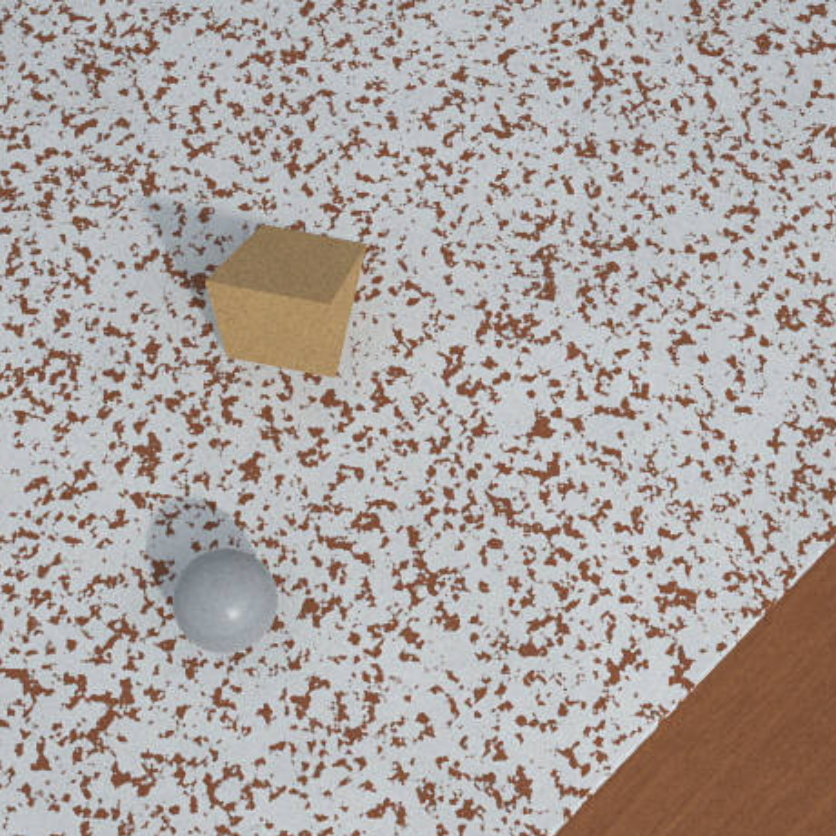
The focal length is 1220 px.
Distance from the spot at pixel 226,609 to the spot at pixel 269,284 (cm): 13.2
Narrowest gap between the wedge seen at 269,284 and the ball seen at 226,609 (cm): 9.2
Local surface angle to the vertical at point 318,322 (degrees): 0
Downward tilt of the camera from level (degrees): 70
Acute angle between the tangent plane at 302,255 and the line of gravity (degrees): 42
